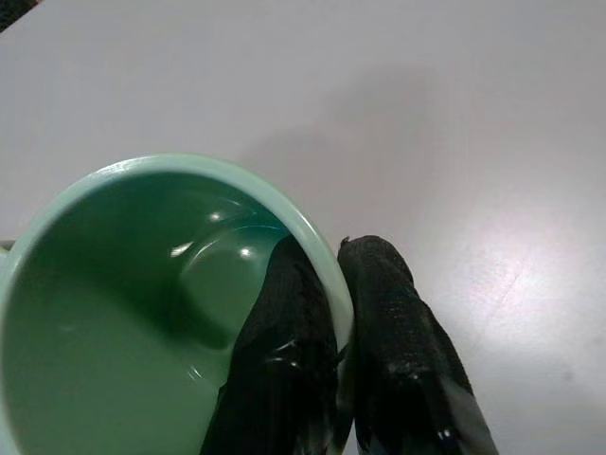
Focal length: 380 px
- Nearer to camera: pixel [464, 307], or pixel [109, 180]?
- pixel [109, 180]
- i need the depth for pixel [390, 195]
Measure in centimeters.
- 20.0 cm.
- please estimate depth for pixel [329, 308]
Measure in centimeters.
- It's about 7.0 cm away.
